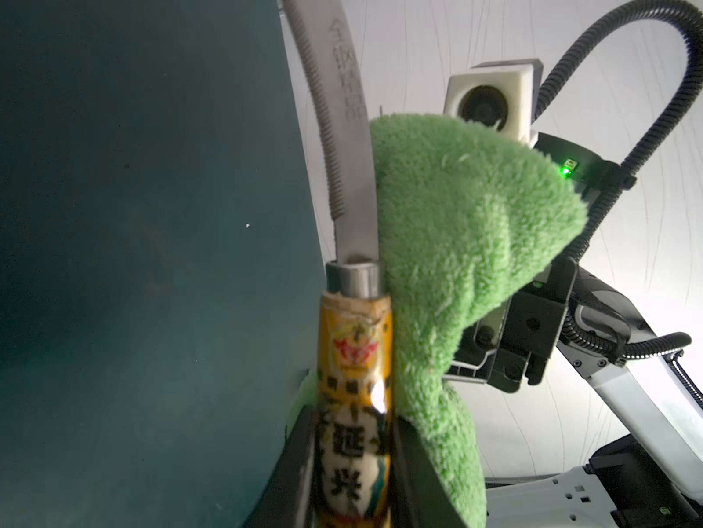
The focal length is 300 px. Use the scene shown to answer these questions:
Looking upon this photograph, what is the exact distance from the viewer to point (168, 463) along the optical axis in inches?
7.01

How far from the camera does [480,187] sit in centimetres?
6.9

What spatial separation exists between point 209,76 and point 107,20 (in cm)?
10.5

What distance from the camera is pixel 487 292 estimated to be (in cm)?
7.0

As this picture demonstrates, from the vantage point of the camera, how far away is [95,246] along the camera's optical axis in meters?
0.147

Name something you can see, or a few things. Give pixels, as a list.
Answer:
- held sickle [355,365]
- curved grey serrated blade [345,137]

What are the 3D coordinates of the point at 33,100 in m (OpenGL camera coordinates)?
(-0.138, 0.067, -0.126)

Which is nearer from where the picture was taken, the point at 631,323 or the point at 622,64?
the point at 631,323

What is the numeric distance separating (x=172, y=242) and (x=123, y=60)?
105 millimetres

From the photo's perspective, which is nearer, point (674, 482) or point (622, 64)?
point (674, 482)

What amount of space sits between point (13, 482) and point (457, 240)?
174mm

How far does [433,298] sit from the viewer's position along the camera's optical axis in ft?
0.223

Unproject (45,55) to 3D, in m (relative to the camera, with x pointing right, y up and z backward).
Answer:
(-0.140, 0.089, -0.133)

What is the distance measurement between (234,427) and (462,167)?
0.847 feet

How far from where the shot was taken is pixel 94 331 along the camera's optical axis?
0.143 metres

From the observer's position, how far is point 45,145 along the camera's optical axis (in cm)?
12.9

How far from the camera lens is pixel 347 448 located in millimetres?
61

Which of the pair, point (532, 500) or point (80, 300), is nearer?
point (80, 300)
